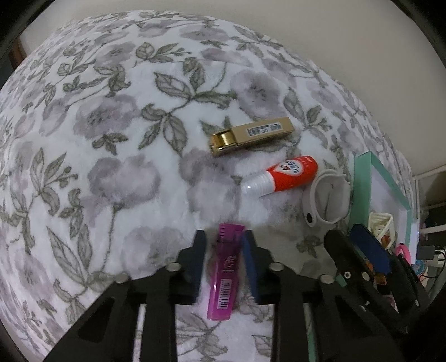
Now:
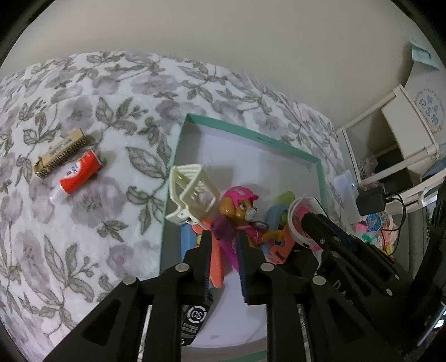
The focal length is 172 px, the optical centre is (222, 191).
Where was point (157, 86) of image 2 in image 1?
[329, 102]
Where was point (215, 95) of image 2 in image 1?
[364, 131]
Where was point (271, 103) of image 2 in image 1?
[387, 148]
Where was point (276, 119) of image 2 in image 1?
[391, 165]
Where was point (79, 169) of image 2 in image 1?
[301, 170]
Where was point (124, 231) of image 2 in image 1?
[318, 248]
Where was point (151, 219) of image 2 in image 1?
hidden
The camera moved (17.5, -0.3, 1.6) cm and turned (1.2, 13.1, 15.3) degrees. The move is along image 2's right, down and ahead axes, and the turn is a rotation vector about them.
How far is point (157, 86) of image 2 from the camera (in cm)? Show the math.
Same point in image 1: (329, 102)
Lens distortion: too large to triangulate
Depth by eye: about 21.5 cm
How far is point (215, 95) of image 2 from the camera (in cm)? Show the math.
Same point in image 1: (364, 131)
Lens distortion: too large to triangulate
Depth by eye: about 25.0 cm
